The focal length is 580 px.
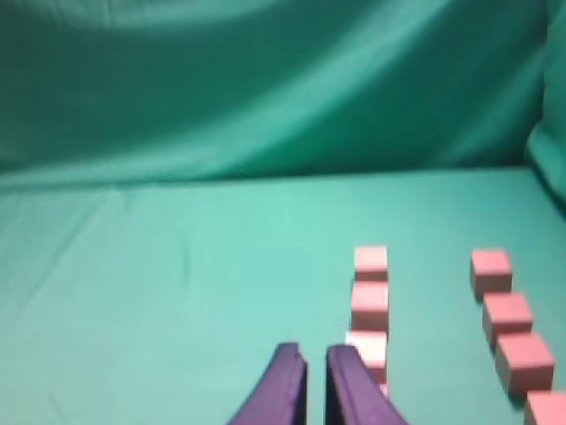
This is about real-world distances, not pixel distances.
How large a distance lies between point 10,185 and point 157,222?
234 mm

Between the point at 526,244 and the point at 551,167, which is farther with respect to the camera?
the point at 551,167

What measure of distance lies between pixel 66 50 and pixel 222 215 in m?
0.25

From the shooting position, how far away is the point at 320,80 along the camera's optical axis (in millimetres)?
643

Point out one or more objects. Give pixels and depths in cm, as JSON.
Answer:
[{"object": "cubes", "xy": [507, 315], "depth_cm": 40.8}, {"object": "table", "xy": [114, 303], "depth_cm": 51.9}]

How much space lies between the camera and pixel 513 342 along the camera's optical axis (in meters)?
0.39

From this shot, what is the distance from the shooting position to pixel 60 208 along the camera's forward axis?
27.05 inches

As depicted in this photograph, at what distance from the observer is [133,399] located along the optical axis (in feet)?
1.39

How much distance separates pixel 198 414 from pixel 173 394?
0.03 meters

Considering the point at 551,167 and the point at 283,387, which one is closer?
the point at 283,387

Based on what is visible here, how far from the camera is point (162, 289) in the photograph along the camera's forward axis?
530 mm

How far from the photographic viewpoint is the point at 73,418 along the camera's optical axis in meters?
0.41

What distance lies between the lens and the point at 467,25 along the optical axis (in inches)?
23.46

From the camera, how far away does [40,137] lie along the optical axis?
720 millimetres

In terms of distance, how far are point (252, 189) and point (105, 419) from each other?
0.33m

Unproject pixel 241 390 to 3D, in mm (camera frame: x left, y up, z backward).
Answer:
(30, -127, -419)

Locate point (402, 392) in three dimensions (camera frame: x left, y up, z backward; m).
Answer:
(-0.083, -0.125, -0.399)

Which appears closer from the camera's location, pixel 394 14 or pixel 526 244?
pixel 526 244
